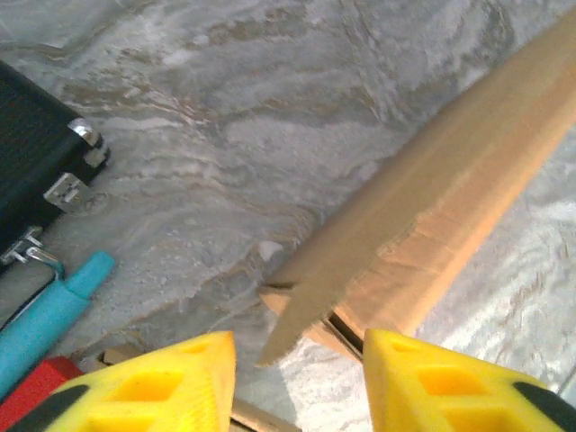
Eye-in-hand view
### Would turning the camera to the left make the brown paper box at <402, 263> drift toward the edge of the frame?
yes

### To get the brown paper box at <402, 263> centred in the shot as soon as possible, should the camera turn left or right?
right

